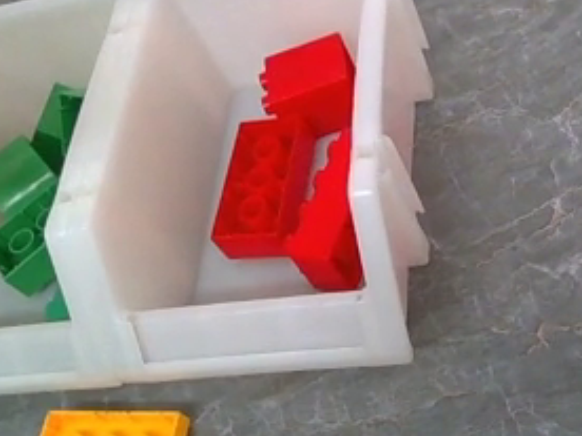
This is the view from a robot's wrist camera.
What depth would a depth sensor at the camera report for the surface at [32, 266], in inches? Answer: 15.8
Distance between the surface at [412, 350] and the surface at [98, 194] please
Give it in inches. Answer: 5.2
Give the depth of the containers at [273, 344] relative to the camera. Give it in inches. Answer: 12.0
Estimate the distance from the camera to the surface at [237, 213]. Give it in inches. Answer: 14.5
